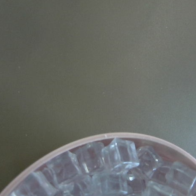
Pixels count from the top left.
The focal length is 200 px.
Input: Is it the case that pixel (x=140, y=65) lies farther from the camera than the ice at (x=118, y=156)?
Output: yes
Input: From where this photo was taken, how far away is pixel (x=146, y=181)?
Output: 17.1 cm
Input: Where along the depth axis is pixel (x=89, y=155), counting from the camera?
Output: 16.5 cm
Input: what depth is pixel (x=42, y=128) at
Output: 22.4 cm
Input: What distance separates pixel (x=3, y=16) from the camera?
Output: 22.3 cm
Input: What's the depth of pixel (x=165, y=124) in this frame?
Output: 25.6 cm
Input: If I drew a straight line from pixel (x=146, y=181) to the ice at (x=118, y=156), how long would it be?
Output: 4.0 cm
